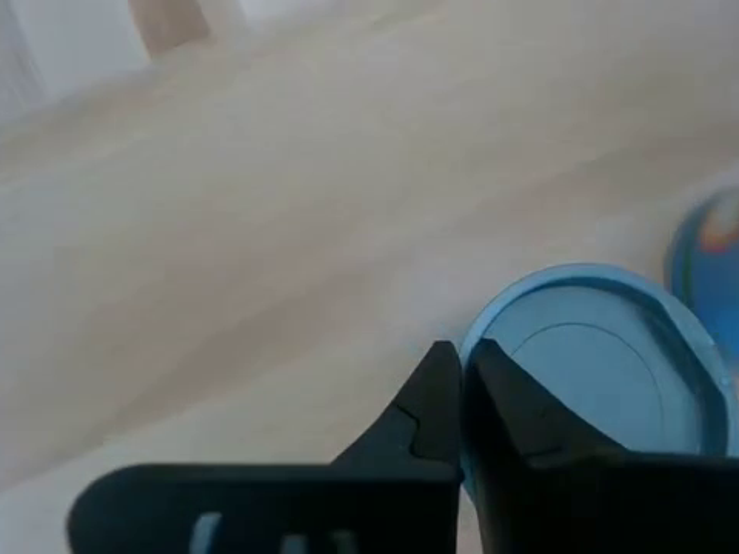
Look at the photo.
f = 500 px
Point (579, 425) and point (268, 199) differ in depth, and the closer of them is point (579, 425).
A string stretched from point (664, 205) to point (695, 376) would measure 8 centimeters.
Out of point (695, 376) and point (664, 205), closest to the camera is point (695, 376).
Measured point to point, point (579, 425) and point (265, 117) are 14 centimeters apart.
Seen from the camera, point (265, 117) lies at a depth of 17 centimeters.
From the lens, point (713, 176) is about 17 centimeters away.
Point (716, 194) is at a depth of 17 centimeters.
